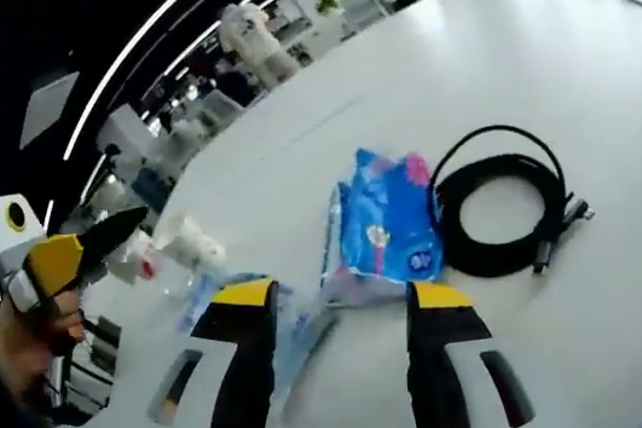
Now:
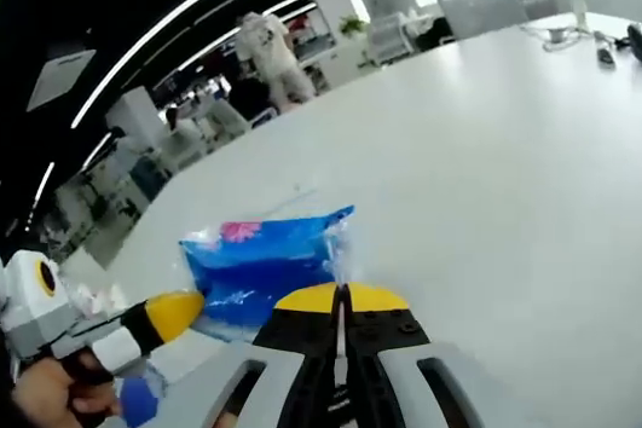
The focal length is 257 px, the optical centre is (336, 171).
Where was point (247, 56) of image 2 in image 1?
[230, 48]
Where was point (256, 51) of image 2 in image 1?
[239, 41]
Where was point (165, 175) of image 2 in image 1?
[168, 183]
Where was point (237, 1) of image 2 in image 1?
[209, 0]
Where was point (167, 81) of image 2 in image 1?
[154, 88]
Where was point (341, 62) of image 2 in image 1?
[323, 38]
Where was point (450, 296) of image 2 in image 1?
[497, 105]
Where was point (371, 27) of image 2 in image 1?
[345, 1]
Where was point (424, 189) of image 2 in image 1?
[450, 69]
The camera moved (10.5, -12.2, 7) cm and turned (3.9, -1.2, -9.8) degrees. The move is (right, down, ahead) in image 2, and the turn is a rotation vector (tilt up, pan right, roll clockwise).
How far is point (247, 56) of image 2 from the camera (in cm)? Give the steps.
Same point in image 1: (230, 48)
Lens distortion: too large to triangulate
Depth: about 228.6 cm
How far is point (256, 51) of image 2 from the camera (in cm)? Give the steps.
Same point in image 1: (239, 41)
Lens distortion: too large to triangulate
Depth: about 223.9 cm
